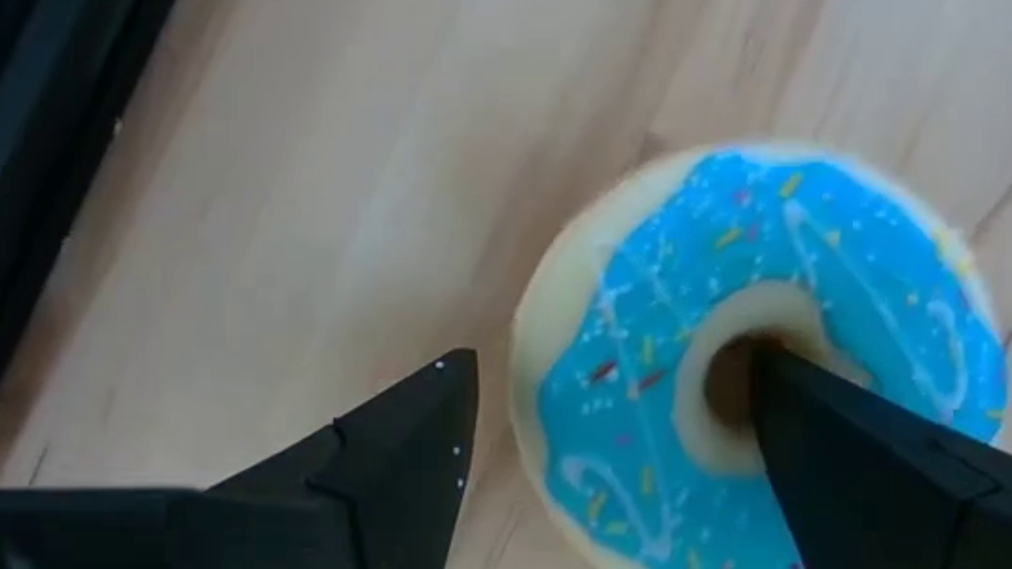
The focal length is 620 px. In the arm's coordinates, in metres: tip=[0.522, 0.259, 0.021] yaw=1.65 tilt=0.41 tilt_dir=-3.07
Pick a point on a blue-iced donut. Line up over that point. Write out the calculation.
Blue-iced donut: at (751, 234)
Spot straight below the gripper: (620, 379)
Error right in the picture ~ 0.018 m
Error up in the picture ~ 0.023 m
Picture right, in the arm's axes = (cos(yaw), sin(yaw)) = (cos(1.65), sin(1.65)) = (-0.079, 0.997)
Picture up, in the arm's axes = (-sin(yaw), cos(yaw)) = (-0.997, -0.079)
Move = error right * picture right + error up * picture up = 0.018 * (-0.079, 0.997) + 0.023 * (-0.997, -0.079) = (-0.024, 0.016) m
Goal = tip + move = (0.522, 0.259) + (-0.024, 0.016) = (0.498, 0.275) m
Distance to move = sqrt((-0.024)**2 + 0.016**2) = 0.029 m
Lined up before the move (within 0.02 m)? 0.029 >= 0.02, so no
